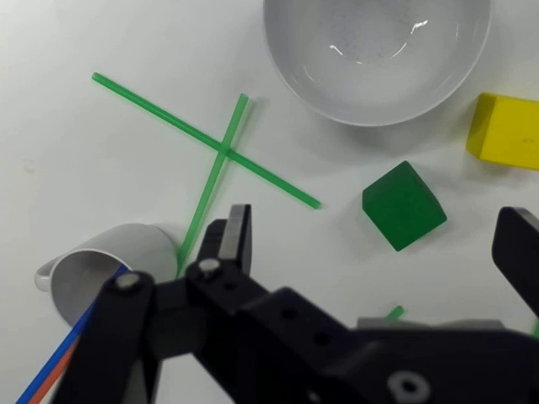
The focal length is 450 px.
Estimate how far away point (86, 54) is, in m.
0.43
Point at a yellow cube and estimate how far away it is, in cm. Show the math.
Pixel: (521, 133)
Edges: (508, 165), (522, 99)
Apparent size = √((522 − 508)² + (165 − 99)²) = 67 px
True size ≈ 5.0 cm
Depth = focal length × true size / apparent size = 450 × 5.0 / 67 = 33.6 cm
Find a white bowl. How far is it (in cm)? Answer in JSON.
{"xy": [322, 101], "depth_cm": 34.1}
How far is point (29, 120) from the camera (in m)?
0.46
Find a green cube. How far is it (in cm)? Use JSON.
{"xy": [403, 206], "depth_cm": 36.2}
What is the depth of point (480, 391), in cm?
7.4
